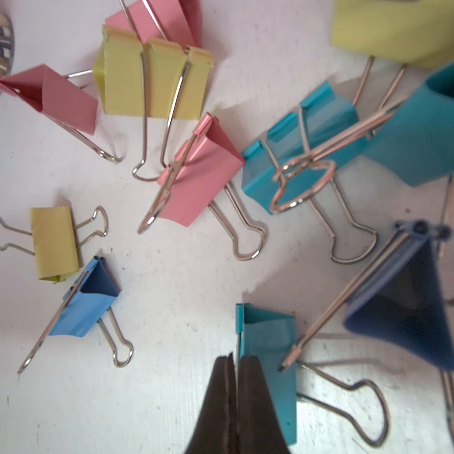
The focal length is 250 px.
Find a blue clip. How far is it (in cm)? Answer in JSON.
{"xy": [89, 298], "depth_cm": 16.5}
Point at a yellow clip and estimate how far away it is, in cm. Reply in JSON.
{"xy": [425, 33], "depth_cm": 8.8}
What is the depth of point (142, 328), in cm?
16.6
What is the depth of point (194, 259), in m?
0.148
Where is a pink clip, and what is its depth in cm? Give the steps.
Position in the image: (39, 86)
Edges: (40, 112), (61, 75)
Size in the image = √((61 - 40)² + (112 - 75)²) = 43 px
Real size ≈ 2.6 cm
Depth = focal length × real size / size in the image = 250 × 2.6 / 43 = 15.1 cm
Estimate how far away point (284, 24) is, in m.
0.123
